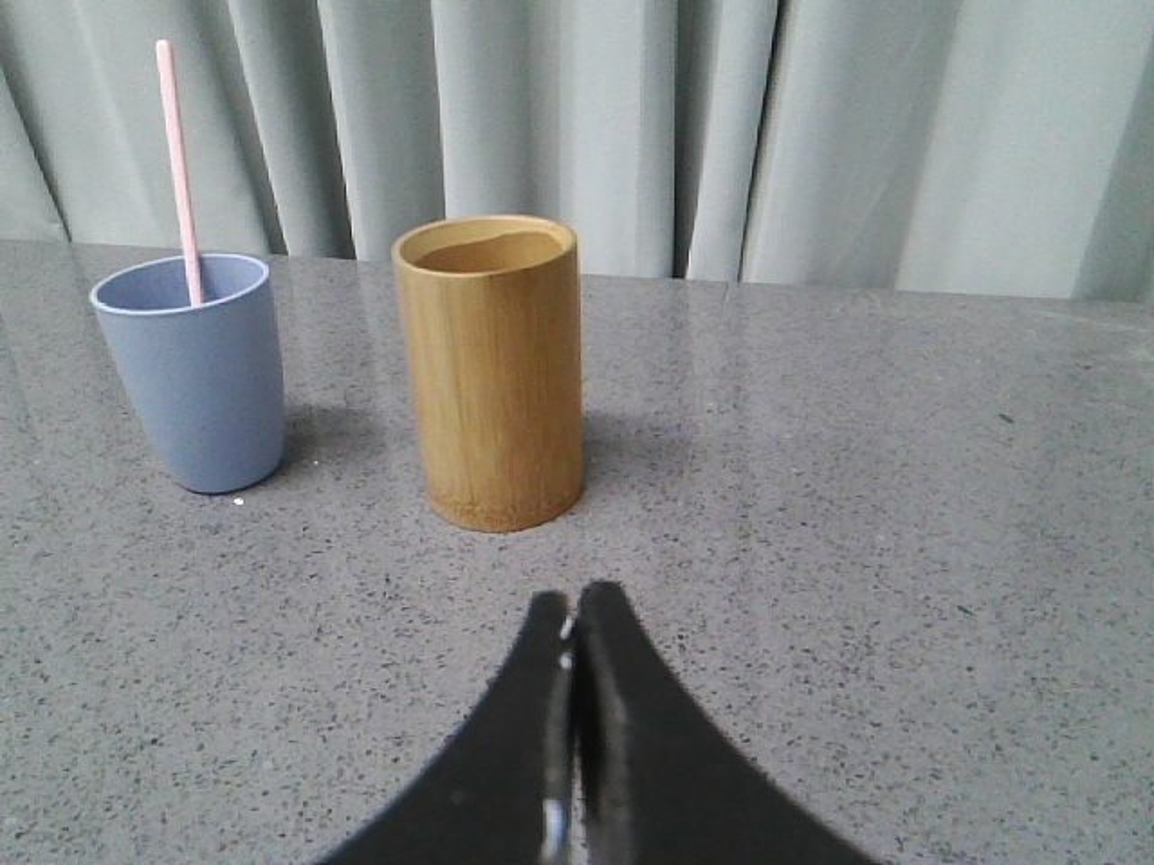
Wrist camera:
Need depth of the cup from the camera. ~40.3 centimetres
Quick check: width of the bamboo cylinder? ~7.6 centimetres
Okay, the chopstick versus the bamboo cylinder: which one's closer to the camera? The bamboo cylinder
Based on this photo, what's the distance between the chopstick at (175, 166) and the cup at (193, 372)? ~11.2 centimetres
Compare the bamboo cylinder with the cup and say which is bigger. The bamboo cylinder
